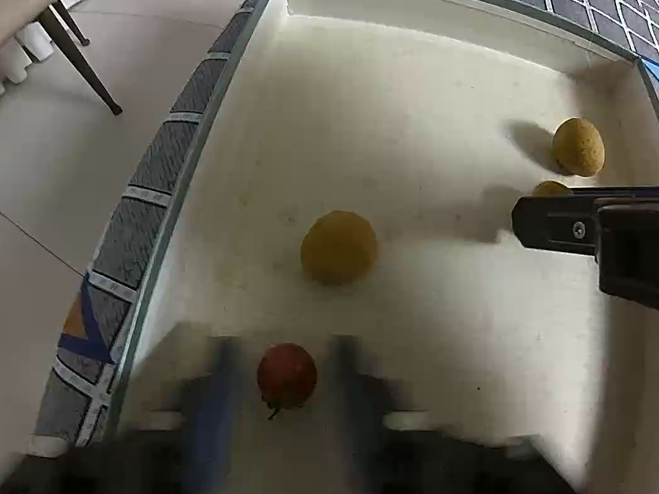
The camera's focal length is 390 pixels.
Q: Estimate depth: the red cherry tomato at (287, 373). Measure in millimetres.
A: 113 mm.
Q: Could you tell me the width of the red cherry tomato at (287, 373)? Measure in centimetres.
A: 1.9 cm.
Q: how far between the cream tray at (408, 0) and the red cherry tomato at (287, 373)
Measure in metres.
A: 0.185 m.
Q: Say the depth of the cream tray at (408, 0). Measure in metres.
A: 0.165 m.
